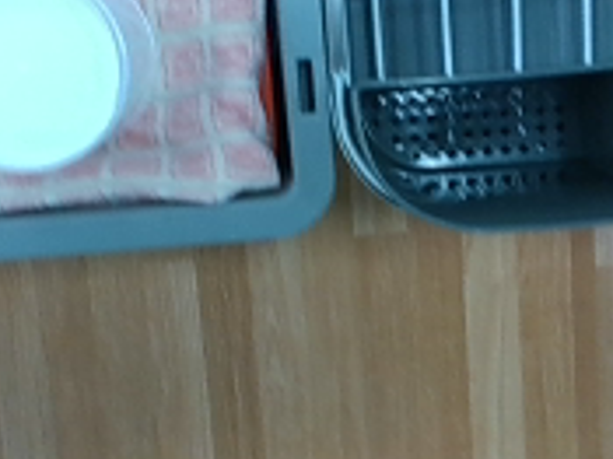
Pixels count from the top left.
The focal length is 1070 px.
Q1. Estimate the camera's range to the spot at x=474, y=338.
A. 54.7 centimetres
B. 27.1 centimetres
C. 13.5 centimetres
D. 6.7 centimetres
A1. A. 54.7 centimetres

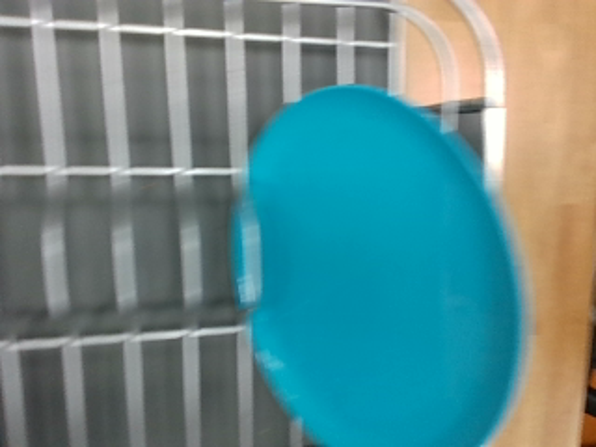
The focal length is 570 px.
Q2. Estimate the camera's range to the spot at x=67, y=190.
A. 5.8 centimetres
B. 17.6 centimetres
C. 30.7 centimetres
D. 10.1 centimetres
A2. C. 30.7 centimetres

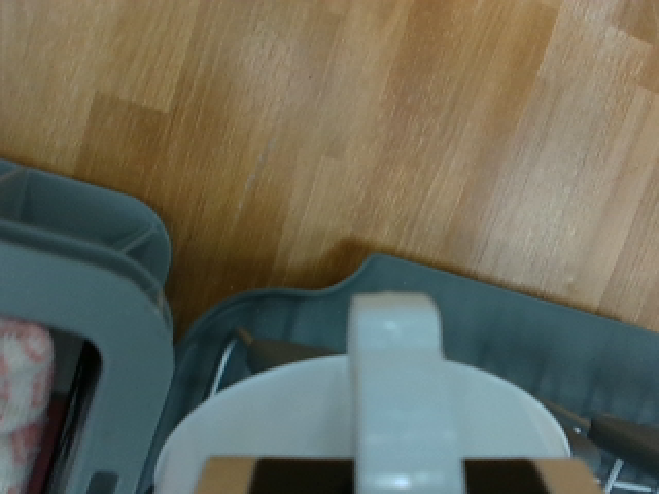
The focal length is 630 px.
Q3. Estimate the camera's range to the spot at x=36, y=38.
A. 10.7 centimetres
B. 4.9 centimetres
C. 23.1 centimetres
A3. C. 23.1 centimetres

